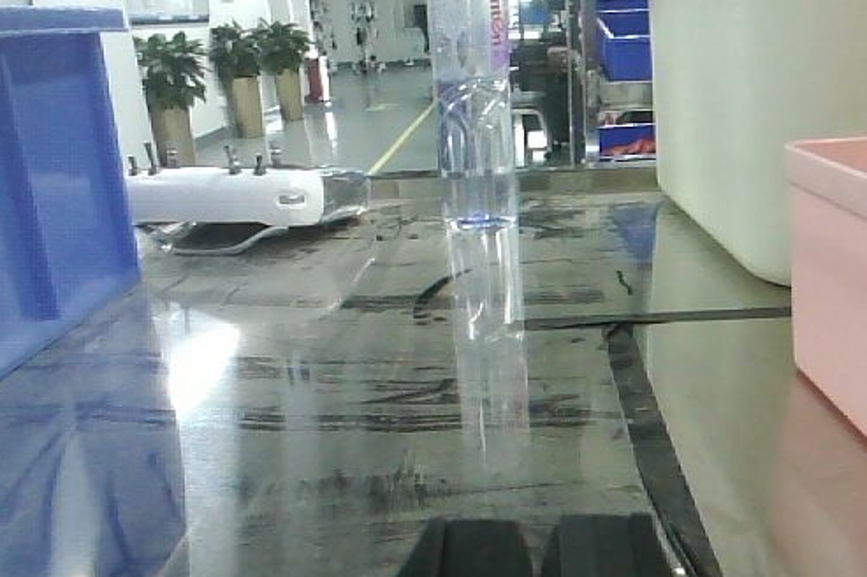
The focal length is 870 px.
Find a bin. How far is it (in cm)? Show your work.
Location: (67, 257)
Opposite edges: (66, 9), (66, 331)
Size in the image = 331 − 9 = 322 px
True size ≈ 16.5 cm
Depth = focal length × true size ÷ size in the image = 870 × 16.5 ÷ 322 = 44.6 cm
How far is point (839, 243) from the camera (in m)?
0.34
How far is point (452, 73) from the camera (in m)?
0.64
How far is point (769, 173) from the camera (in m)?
0.49
